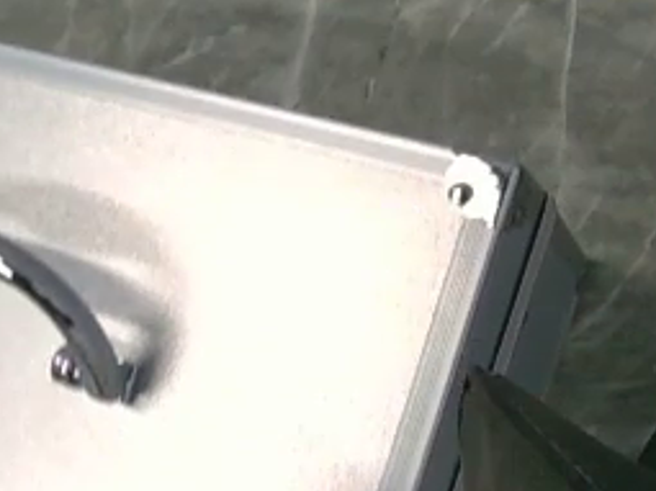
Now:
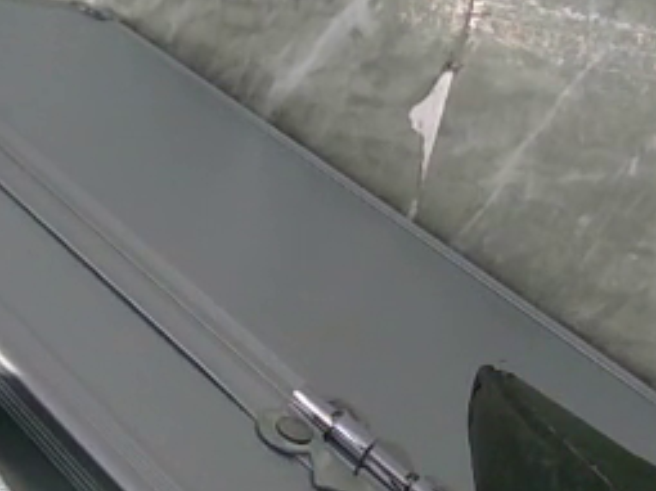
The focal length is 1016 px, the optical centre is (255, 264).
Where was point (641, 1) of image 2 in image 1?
[475, 110]
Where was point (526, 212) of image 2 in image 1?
hidden
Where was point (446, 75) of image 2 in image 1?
hidden
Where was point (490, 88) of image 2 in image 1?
hidden
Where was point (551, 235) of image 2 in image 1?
hidden
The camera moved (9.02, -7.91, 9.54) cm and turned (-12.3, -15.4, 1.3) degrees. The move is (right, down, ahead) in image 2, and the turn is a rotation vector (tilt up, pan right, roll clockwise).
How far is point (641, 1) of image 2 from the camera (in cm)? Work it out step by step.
Match in image 1: (475, 110)
Lens distortion: small
Without the rotation = (475, 110) rotated by (12.3, 15.4, -1.3) degrees = (806, -165)
Shift in y = -165 − 1 = -166 px
Pixels from centre = -165 − 264 = -429 px
Depth = (focal length × move down − pixels from centre × move ahead) ÷ shift = (1016 × (-7.91) − (-429) × 9.54) ÷ (-166) = (-8036.56 − (-4092.66)) ÷ (-166) = -3943.9 ÷ (-166) = 23.8 cm
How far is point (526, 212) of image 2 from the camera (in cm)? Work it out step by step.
Match in image 1: hidden, so can't triangulate
Depth by eye ≈ 26.2 cm
